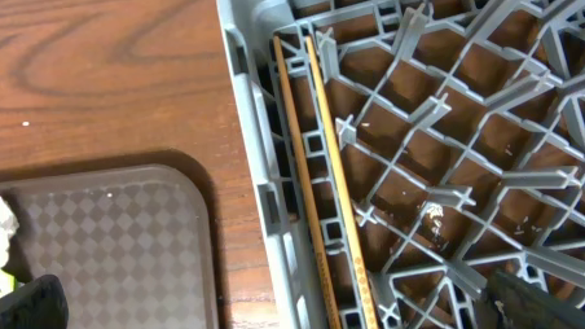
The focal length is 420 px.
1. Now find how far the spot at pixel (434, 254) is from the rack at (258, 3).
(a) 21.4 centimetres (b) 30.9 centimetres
a
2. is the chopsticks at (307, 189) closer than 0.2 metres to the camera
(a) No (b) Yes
a
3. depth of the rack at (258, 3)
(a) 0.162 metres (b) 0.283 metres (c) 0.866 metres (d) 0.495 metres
b
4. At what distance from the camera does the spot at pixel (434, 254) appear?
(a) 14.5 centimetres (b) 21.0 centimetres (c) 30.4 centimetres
c
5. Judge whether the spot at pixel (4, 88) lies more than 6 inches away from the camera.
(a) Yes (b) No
a
